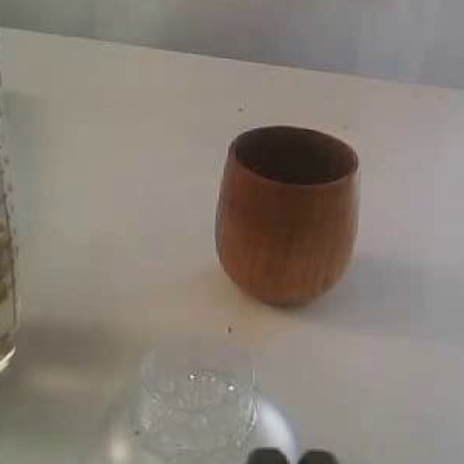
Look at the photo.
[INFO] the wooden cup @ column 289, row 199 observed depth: 36.9 cm
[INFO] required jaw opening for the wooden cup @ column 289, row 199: 7.4 cm
